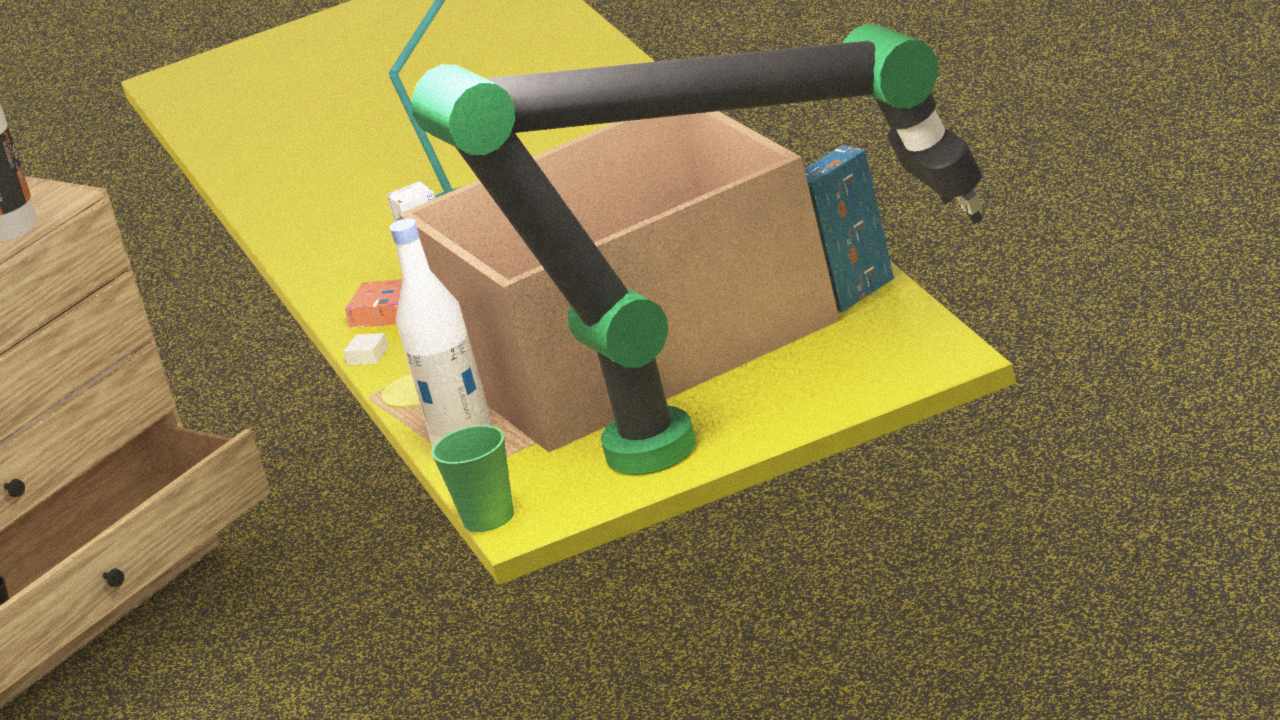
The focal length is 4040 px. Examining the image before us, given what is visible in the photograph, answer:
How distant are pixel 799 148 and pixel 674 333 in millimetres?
2348

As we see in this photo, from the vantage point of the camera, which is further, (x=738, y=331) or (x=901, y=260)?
(x=901, y=260)

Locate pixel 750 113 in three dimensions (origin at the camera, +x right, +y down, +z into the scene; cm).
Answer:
(19.8, -44.2, 723.3)

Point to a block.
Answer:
[366,349]

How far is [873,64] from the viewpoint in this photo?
4625 millimetres

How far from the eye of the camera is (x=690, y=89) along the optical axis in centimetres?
450.3

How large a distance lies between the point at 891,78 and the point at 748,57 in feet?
0.592

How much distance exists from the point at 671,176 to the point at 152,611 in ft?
4.812

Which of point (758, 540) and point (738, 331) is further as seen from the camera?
point (758, 540)

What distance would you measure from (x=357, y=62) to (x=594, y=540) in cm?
158.8

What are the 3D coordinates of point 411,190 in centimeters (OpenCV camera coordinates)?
(-28.2, -20.9, 497.9)

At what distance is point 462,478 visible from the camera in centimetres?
453.7

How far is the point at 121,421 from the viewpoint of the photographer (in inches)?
237.38

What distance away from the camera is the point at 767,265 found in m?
4.768

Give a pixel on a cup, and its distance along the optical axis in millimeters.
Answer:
(476,476), 4534 millimeters

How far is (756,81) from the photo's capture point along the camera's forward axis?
454.6 cm

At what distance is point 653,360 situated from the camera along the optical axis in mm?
4588

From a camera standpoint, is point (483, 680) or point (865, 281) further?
point (483, 680)

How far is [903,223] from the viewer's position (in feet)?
21.937
